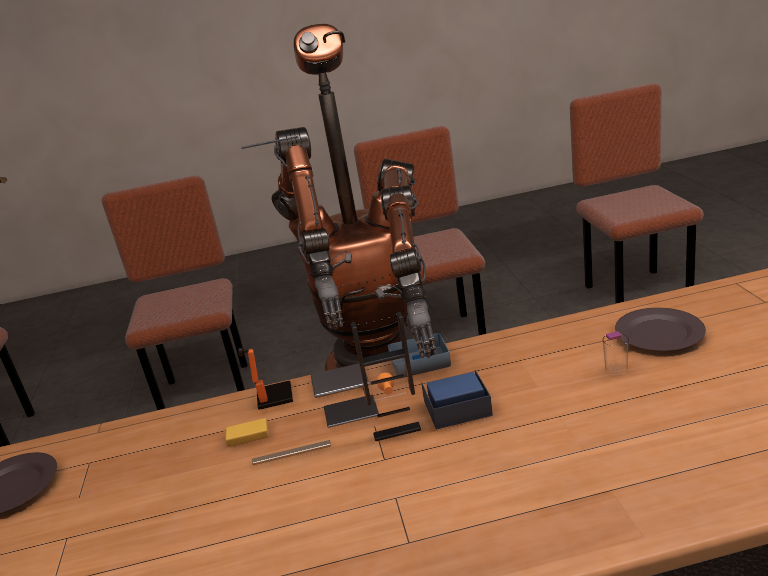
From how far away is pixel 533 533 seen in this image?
1.47m

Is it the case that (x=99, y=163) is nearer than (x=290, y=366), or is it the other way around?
(x=290, y=366)

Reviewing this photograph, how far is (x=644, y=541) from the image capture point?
4.603 ft

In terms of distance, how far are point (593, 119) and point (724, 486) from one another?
2.46m

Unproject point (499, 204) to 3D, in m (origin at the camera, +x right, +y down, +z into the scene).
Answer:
(0.858, -0.620, 5.368)

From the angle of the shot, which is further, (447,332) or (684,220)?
(447,332)

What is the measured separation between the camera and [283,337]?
158.46 inches

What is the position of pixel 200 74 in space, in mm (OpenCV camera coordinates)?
(-1207, -1404, 4753)

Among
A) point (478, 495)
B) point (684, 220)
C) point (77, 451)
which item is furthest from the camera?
point (684, 220)

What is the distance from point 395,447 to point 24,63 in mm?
4010

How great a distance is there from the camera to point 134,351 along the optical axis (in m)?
4.16

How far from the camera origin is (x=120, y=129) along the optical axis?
4801 millimetres

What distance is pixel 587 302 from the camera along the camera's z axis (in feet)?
12.62

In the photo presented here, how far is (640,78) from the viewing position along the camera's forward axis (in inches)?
209.27

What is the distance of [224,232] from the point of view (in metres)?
5.21

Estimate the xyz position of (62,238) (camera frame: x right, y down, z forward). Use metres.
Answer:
(-2.233, -0.344, 5.021)

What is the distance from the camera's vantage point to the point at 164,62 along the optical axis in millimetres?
4684

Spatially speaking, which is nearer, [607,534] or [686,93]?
[607,534]

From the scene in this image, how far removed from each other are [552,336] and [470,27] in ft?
11.20

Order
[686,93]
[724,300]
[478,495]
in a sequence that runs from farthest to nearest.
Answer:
[686,93]
[724,300]
[478,495]

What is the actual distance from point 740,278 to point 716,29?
3.77 meters

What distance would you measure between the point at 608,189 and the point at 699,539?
4.22 meters

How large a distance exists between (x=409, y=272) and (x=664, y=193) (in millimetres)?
2321
